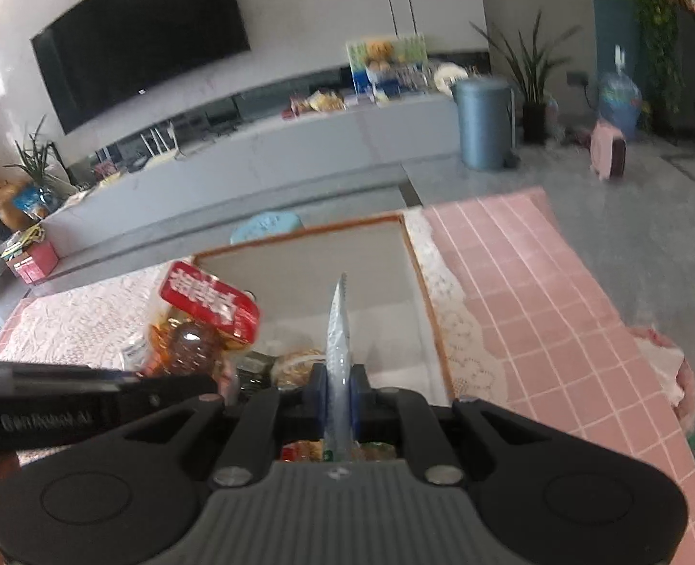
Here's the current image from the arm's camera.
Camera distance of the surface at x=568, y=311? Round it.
35 cm
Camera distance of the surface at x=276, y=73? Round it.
158 cm
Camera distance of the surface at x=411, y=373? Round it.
33 cm
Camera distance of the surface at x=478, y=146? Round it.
144 cm
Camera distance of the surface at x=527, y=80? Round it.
154 cm
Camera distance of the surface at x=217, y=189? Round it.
169 cm
